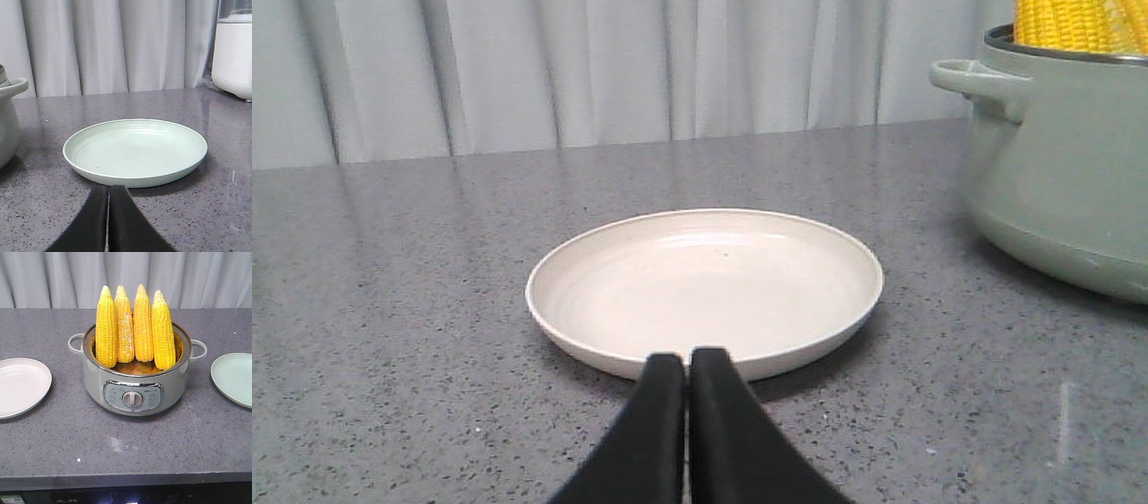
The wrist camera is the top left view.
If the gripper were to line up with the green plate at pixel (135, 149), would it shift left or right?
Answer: Right
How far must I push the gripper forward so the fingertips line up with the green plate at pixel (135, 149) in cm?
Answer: 30.4 cm
